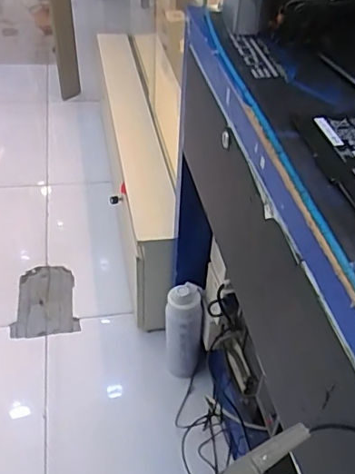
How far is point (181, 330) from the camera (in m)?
1.113
